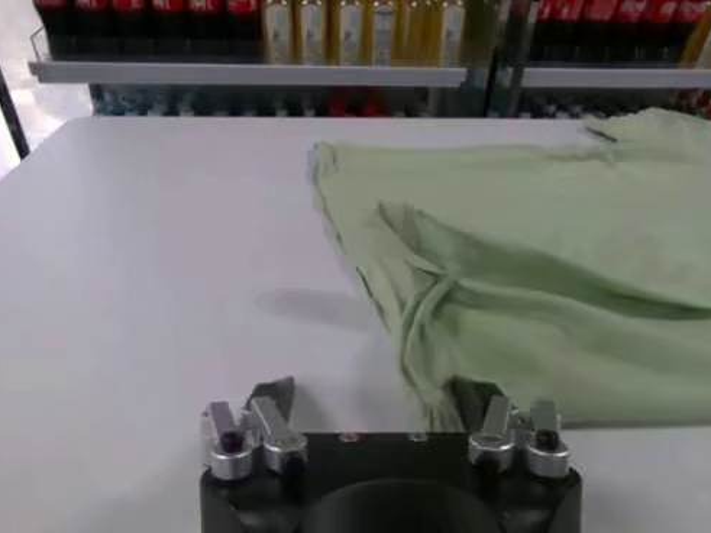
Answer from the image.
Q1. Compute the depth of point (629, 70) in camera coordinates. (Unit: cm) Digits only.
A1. 109.2

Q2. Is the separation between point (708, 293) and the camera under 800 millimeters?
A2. Yes

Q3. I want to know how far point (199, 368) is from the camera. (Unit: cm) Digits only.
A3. 24.0

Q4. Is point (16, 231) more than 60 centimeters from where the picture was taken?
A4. No

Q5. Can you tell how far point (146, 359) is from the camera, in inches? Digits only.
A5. 9.5

